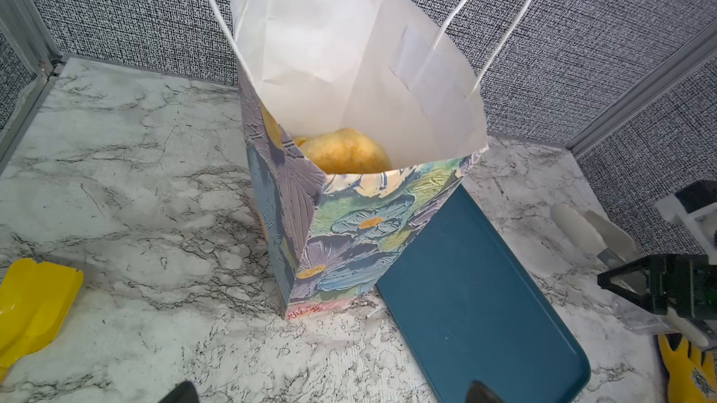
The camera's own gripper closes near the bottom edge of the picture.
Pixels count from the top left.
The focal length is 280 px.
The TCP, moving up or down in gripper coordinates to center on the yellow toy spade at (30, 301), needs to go 99mm down.
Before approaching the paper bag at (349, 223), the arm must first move 16mm to the right and 14mm up.
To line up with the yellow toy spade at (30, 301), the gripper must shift left.
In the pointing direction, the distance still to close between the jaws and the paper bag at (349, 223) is 104mm.
